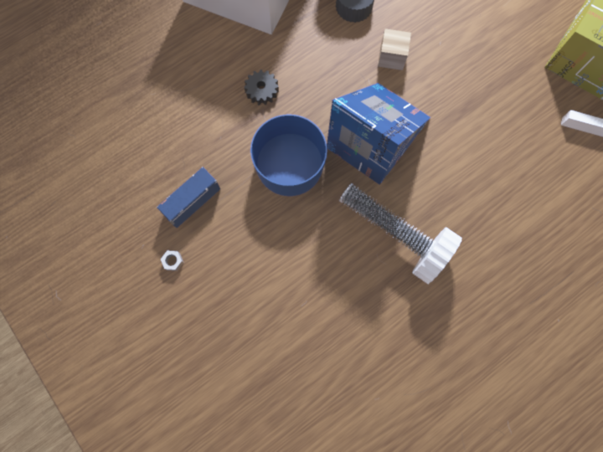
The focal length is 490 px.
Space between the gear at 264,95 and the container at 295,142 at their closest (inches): 1.3 in
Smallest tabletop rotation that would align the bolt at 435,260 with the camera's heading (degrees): 53 degrees
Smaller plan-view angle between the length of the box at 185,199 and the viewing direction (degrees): 46 degrees
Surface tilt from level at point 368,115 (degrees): 47 degrees
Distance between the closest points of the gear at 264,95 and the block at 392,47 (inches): 3.9 in
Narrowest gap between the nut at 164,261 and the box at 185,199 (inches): 0.9 in
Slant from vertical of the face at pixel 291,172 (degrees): 90 degrees
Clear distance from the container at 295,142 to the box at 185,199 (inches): 1.4 in
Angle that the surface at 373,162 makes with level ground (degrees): 90 degrees
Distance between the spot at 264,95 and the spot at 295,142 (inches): 2.1 in
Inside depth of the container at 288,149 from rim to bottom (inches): 1.3 in
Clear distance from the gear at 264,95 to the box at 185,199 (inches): 3.3 in
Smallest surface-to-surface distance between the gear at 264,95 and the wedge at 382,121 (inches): 2.7 in
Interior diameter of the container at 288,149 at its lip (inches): 2.5 in
